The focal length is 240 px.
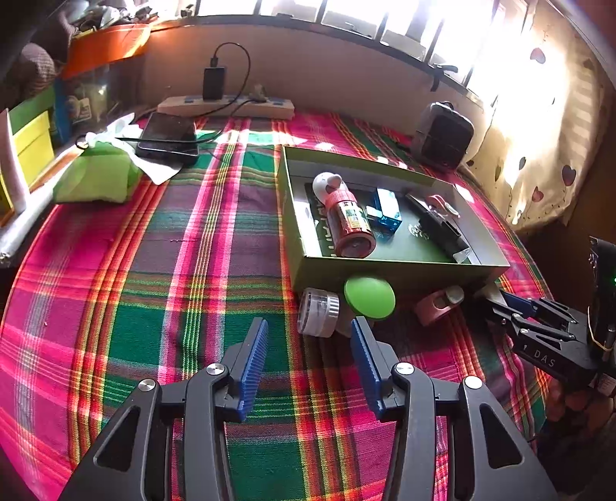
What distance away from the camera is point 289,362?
5.00 inches

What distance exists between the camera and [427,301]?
0.505ft

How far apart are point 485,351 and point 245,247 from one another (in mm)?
226

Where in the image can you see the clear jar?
[318, 311]

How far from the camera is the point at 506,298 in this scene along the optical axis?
179 mm

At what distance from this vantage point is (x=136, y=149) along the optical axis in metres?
0.178

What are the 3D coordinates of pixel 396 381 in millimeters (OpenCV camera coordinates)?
(32, 42, 73)

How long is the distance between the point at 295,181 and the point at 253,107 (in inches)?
9.12

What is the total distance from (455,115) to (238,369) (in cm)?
50.2

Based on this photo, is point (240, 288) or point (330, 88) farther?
point (330, 88)

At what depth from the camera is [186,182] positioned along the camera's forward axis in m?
0.204

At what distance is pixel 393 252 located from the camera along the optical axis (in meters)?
0.204

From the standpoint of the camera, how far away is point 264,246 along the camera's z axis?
17.6 centimetres

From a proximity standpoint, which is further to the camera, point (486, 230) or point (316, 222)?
point (486, 230)

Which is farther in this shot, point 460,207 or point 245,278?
point 460,207

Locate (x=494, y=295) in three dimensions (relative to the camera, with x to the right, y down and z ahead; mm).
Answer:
(180, 32, 174)

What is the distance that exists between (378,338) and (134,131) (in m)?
0.330

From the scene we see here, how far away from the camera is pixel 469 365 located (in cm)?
14.8
